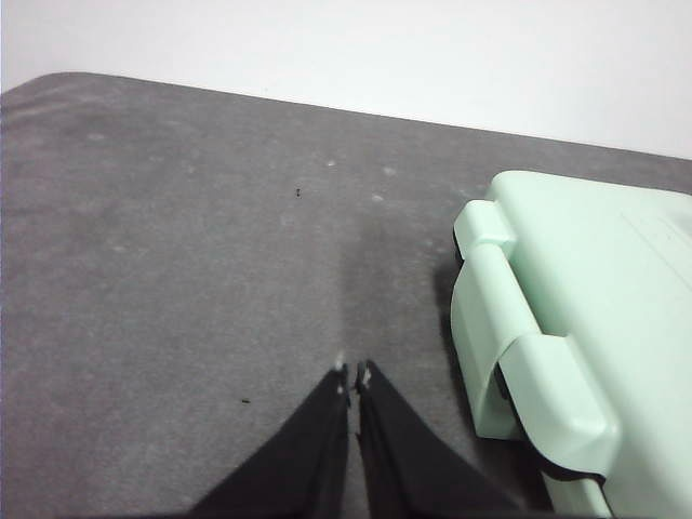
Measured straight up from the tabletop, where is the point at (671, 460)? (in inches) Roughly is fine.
3 inches.
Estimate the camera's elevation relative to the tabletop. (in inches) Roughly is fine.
8 inches.
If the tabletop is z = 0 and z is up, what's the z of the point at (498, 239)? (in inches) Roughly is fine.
3 inches.
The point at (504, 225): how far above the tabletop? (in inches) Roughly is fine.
3 inches.
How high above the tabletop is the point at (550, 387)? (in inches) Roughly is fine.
3 inches.
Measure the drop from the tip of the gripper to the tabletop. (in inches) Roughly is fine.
4 inches.
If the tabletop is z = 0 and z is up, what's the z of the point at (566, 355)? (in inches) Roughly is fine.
3 inches.
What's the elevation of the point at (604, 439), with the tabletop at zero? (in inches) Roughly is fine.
3 inches.
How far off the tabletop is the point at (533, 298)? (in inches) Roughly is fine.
3 inches.
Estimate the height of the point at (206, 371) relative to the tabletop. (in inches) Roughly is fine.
0 inches.
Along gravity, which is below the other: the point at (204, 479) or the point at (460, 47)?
The point at (204, 479).
